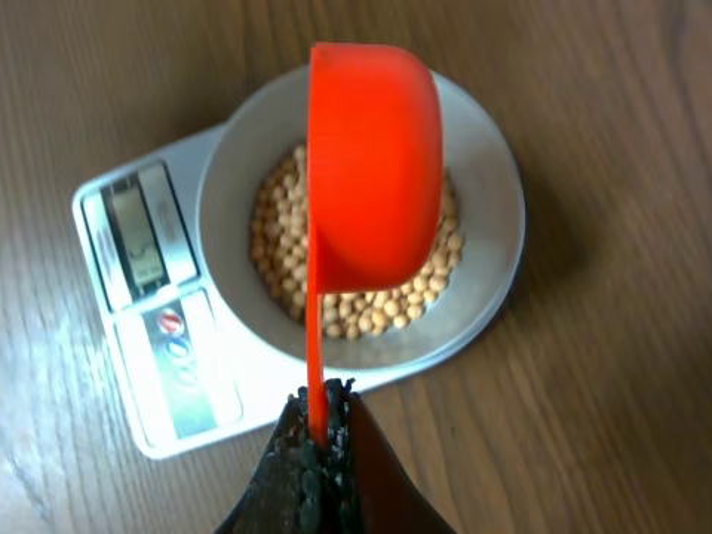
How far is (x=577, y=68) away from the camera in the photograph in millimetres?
274

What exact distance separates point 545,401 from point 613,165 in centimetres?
12.9

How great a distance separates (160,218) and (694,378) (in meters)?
0.28

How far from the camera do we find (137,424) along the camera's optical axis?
0.24 m

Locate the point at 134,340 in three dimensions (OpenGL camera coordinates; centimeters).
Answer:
(-11.5, -3.8, -24.0)

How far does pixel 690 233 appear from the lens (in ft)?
0.86

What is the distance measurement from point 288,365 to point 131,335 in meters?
0.09

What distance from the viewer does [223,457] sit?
24.8 centimetres

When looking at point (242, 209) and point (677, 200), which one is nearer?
point (242, 209)

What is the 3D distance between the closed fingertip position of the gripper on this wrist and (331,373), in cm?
7.6

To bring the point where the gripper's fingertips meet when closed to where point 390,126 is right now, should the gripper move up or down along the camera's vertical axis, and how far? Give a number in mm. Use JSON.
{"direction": "up", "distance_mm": 66}

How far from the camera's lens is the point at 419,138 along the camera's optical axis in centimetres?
11.0

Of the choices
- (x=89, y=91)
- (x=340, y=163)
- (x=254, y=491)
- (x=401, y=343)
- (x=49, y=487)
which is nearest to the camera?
(x=254, y=491)

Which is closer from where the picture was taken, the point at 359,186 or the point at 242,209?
the point at 359,186

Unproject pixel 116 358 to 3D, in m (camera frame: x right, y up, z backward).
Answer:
(-0.125, -0.048, -0.240)

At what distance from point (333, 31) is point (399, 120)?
0.657 feet

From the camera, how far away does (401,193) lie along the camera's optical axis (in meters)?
0.11

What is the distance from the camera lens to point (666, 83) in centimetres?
27.2

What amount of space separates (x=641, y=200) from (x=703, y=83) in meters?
0.07

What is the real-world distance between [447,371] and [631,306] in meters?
0.10

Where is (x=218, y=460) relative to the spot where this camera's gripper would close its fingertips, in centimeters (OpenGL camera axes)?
(-6.3, -6.8, -15.3)

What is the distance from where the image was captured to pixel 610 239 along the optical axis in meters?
0.26

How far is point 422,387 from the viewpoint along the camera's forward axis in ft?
0.82

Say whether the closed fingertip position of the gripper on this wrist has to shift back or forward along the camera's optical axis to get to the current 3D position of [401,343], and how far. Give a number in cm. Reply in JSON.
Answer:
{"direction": "forward", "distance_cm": 9.9}

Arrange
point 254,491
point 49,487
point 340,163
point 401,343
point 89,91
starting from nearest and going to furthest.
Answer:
point 254,491 → point 340,163 → point 401,343 → point 49,487 → point 89,91

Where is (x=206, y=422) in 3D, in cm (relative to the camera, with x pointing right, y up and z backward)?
(-7.4, -7.6, -23.1)

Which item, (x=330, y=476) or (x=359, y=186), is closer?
(x=330, y=476)
